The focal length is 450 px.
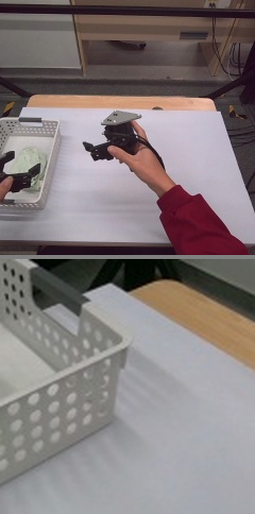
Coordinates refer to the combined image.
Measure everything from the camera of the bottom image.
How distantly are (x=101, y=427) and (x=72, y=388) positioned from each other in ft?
0.215

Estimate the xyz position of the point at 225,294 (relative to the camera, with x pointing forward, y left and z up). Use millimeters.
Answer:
(1639, -342, 323)

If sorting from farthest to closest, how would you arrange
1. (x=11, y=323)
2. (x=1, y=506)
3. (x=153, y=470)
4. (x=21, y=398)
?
(x=11, y=323)
(x=153, y=470)
(x=1, y=506)
(x=21, y=398)

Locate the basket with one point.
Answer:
(86,347)

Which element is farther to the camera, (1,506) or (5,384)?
(5,384)

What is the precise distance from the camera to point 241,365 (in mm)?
432

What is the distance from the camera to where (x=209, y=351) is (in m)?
0.447

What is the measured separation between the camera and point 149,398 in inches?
15.43

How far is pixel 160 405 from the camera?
386 millimetres

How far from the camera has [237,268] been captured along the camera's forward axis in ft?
5.259

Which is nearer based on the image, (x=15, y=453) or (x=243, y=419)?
(x=15, y=453)

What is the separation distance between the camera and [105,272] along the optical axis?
4.783ft

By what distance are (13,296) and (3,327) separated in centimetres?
4.6

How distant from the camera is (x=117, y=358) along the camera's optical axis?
31.7 cm

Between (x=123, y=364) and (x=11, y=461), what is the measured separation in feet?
0.349

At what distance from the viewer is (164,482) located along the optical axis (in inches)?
12.71

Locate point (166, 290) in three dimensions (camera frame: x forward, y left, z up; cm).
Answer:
(57.8, -4.7, 12.0)

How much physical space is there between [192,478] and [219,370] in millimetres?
134
